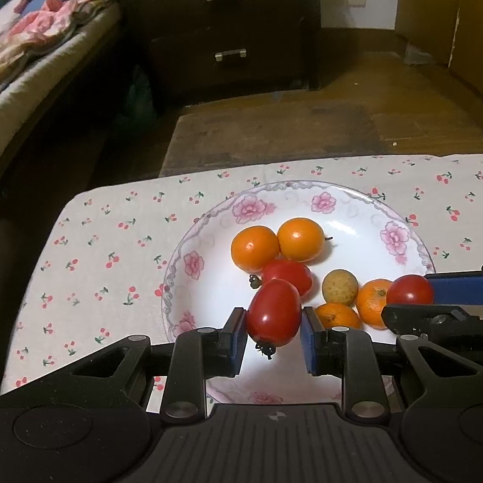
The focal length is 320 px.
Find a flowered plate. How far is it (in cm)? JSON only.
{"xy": [373, 242], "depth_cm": 24.1}
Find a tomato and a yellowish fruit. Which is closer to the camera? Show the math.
Tomato: pixel (273, 313), depth: about 14.5 cm
Yellowish fruit: pixel (340, 285), depth: about 20.5 cm
Comparison: 14.5 < 20.5
Answer: tomato
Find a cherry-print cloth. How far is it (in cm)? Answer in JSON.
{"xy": [97, 287], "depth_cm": 24.4}
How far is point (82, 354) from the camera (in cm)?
20.5
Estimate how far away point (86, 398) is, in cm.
5.5
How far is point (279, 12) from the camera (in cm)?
73.4
